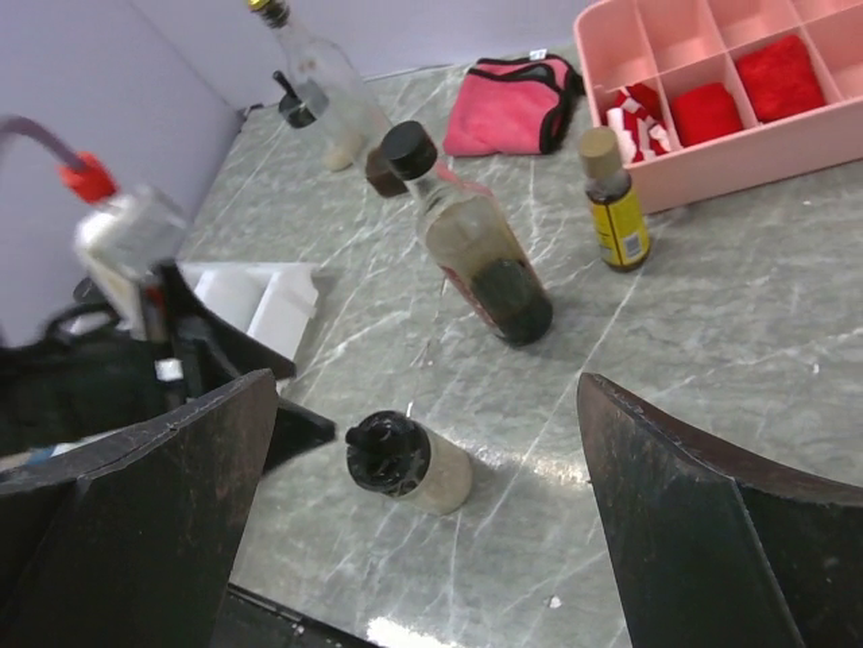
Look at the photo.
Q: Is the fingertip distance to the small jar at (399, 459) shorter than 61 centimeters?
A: Yes
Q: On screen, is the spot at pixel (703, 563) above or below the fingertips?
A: Below
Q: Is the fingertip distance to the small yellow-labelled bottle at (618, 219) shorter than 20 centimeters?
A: No
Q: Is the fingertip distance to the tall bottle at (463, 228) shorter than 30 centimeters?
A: Yes
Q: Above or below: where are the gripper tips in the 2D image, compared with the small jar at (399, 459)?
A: Above
